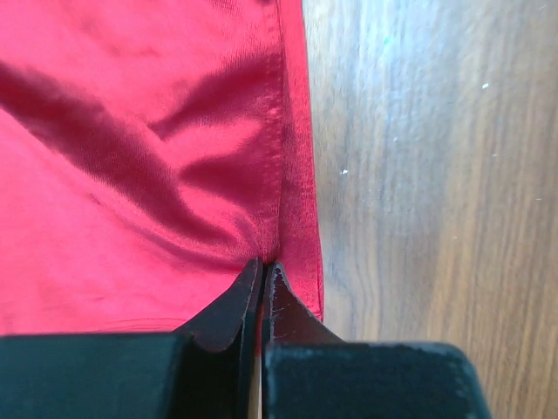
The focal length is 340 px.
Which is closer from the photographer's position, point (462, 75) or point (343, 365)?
point (343, 365)

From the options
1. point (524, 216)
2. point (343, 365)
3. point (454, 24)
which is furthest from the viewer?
point (524, 216)

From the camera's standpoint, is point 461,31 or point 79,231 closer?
point 461,31

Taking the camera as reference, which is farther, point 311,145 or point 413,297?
point 413,297

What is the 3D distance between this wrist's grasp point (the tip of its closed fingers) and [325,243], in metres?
0.058

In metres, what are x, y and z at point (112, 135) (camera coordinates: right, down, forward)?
(-0.091, -0.040, 0.178)

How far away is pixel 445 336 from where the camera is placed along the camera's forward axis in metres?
0.209

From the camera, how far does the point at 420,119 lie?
6.80 inches

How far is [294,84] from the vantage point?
0.168 m

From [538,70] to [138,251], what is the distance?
0.229 m

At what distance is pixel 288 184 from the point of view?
0.169 meters

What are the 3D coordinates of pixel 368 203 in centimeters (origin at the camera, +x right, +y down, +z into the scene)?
(4.6, -0.5, 18.8)

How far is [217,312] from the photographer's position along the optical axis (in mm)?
88

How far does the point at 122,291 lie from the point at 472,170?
213mm

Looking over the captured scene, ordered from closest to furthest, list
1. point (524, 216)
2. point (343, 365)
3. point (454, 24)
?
1. point (343, 365)
2. point (454, 24)
3. point (524, 216)

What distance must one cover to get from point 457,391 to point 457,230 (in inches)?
6.99

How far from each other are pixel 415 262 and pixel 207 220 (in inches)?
4.72

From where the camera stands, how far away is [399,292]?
0.202 m

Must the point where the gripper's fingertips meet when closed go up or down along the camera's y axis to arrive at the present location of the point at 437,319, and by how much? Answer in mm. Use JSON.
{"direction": "down", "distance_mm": 41}

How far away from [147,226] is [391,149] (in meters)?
0.138

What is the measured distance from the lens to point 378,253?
196 mm

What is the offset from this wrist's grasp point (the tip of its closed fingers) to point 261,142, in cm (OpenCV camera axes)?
(-0.4, -5.9, 2.1)

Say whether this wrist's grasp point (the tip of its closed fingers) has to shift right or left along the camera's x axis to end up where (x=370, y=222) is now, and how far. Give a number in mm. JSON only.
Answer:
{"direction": "right", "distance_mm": 56}

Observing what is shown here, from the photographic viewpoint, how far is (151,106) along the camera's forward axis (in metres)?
0.173

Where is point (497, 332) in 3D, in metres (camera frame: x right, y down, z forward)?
(0.130, 0.073, 0.205)

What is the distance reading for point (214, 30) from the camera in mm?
161
